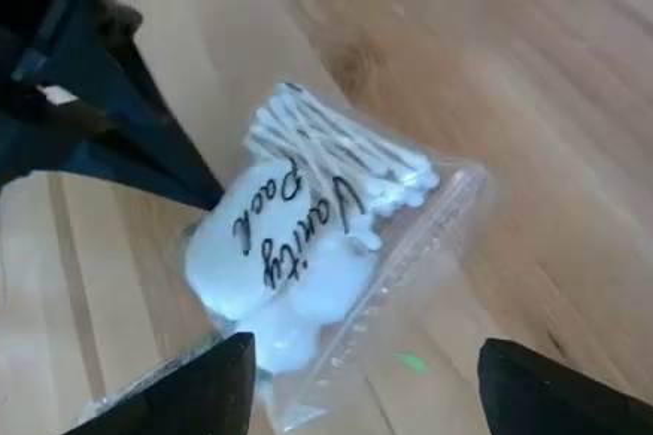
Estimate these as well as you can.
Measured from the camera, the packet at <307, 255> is 6 in away.
